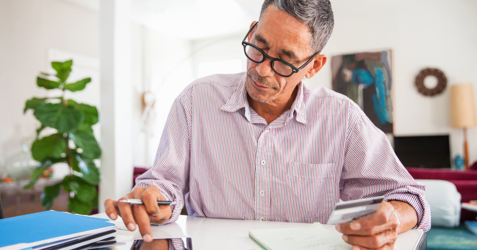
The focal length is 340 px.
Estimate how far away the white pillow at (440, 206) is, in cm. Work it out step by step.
Edges: (438, 179), (438, 226)
Physical span ~ 23.2 cm
Span in pixels = 226 - 179 = 47 px
Depth = focal length * physical span / span in pixels = 340 * 23.2 / 47 = 167.8 cm
